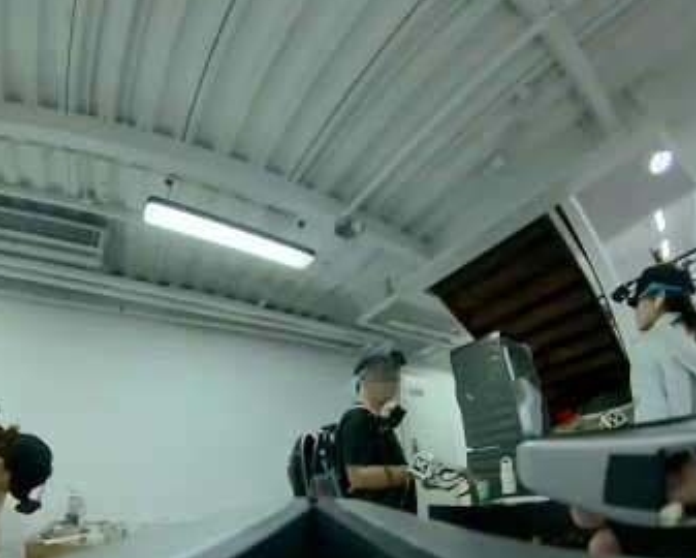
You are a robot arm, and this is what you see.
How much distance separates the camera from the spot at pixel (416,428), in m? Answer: Maybe 3.832 m.
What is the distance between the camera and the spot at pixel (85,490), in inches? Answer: Roughly 58.8 in from the viewpoint.
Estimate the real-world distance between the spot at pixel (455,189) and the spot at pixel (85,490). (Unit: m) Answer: They're about 3.609 m apart.
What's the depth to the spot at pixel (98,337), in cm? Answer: Roughly 216.0 cm.
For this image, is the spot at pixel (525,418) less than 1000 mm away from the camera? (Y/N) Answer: N
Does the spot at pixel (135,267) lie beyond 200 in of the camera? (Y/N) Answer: N
